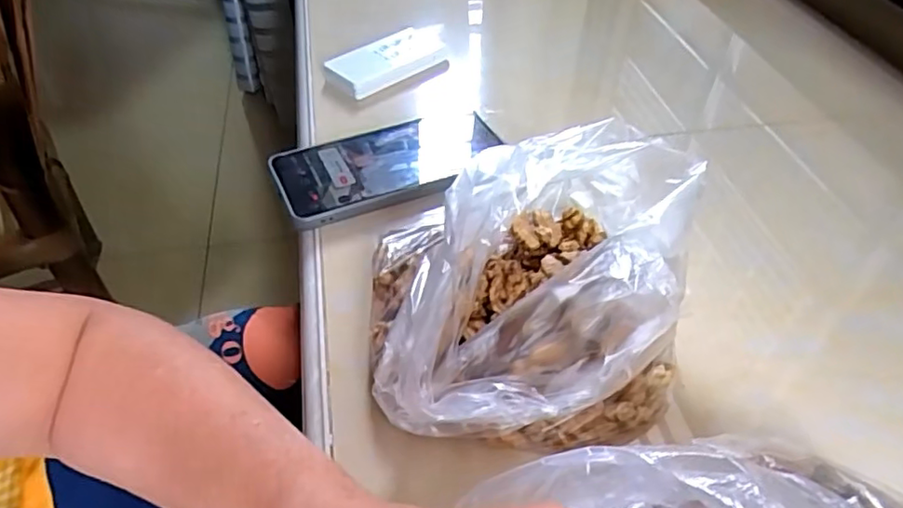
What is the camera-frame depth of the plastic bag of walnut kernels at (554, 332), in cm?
30.3
